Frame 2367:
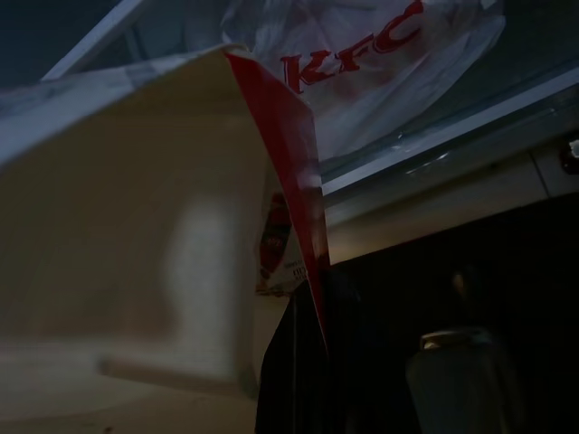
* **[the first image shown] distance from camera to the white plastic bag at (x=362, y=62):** 260 millimeters
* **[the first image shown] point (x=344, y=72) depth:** 266 millimeters
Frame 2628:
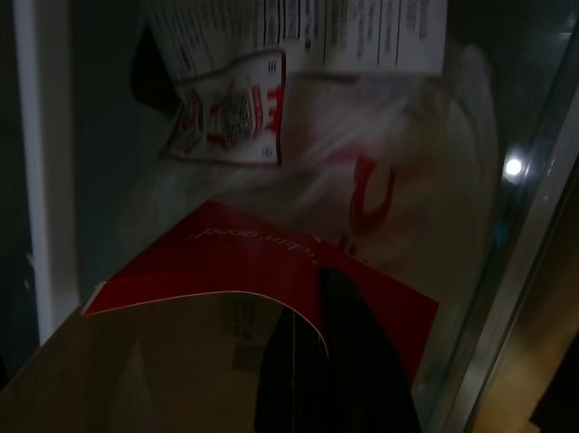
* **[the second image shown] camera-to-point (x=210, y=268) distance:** 79 millimeters
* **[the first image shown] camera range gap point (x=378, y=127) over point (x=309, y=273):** 226 millimeters
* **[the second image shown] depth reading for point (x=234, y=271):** 79 millimeters
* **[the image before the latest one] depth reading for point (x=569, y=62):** 259 millimeters
